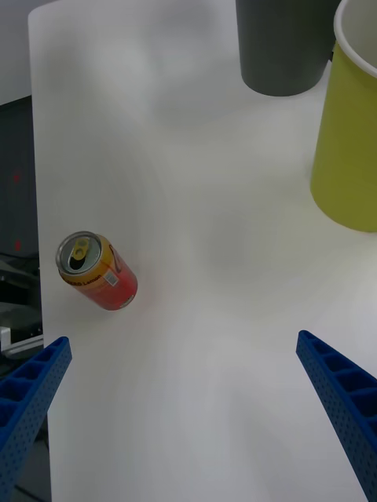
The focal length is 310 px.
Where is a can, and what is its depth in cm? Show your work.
Location: (92, 265)
Endpoints: (82, 292), (113, 247)
Size in pixels = sqrt((113 - 82)^2 + (292 - 247)^2) = 55 px
True size ≈ 6.3 cm
Distance = focal length * true size / size in pixels = 310 * 6.3 / 55 = 35.5 cm
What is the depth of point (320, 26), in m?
0.462
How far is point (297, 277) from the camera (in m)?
0.428
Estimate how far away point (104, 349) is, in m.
0.414
